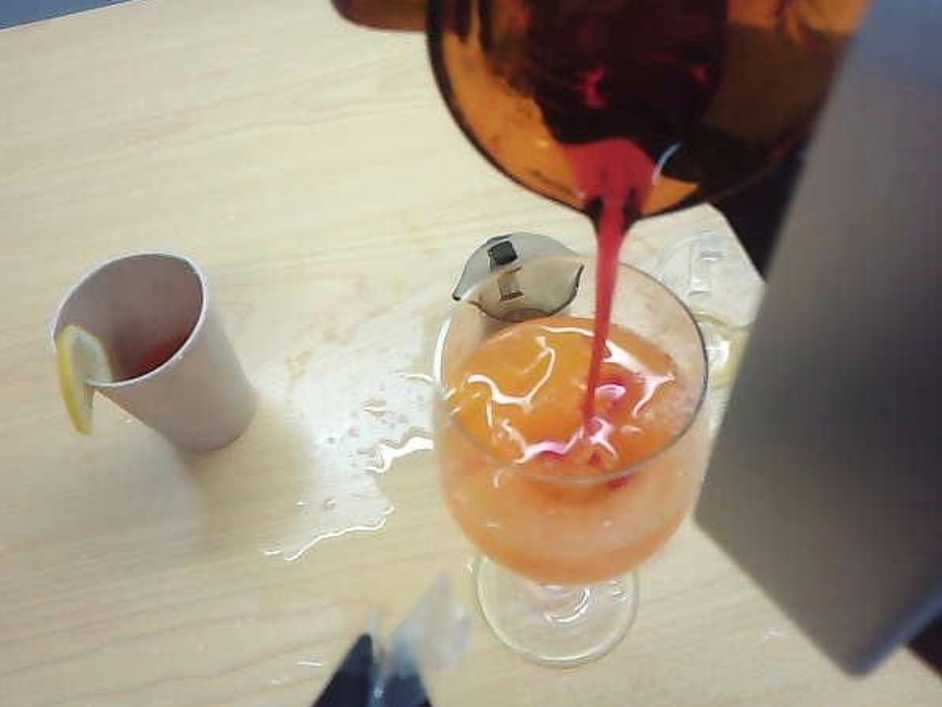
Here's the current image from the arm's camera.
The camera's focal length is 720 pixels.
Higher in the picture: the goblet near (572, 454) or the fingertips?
The goblet near (572, 454) is higher in the picture.

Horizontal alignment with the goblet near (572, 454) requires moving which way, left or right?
For the goblet near (572, 454), it's right.

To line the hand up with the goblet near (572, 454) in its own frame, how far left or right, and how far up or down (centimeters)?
It's 4.1 cm to the right and 3.1 cm down.

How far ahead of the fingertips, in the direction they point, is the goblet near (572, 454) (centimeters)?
The goblet near (572, 454): 9.3 cm.

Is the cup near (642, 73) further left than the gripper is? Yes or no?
No.

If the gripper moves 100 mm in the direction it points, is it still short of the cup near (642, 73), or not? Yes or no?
No.

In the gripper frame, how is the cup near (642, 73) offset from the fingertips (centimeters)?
Measured from the fingertips in the gripper's frame, the cup near (642, 73) lies 3.6 cm to the right, 6.7 cm up and 4.7 cm forward.

